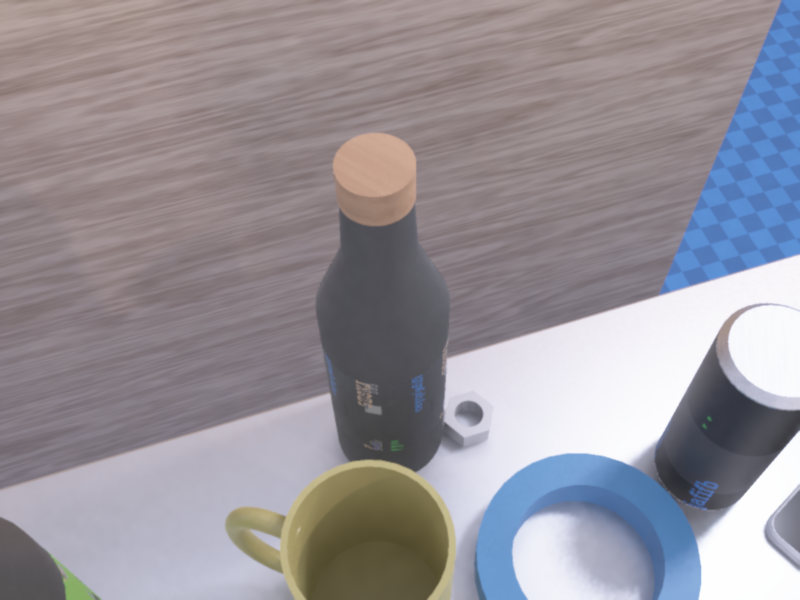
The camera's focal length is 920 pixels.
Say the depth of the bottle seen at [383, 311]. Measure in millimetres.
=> 378 mm
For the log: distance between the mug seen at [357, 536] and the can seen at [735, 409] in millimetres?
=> 198 mm
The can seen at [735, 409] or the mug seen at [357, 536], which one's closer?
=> The can
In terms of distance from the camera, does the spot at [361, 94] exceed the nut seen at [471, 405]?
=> Yep
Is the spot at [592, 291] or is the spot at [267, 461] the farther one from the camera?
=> The spot at [592, 291]
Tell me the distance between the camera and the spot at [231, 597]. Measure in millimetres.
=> 478 mm
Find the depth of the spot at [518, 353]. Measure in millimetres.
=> 552 mm
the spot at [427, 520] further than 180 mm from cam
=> Yep
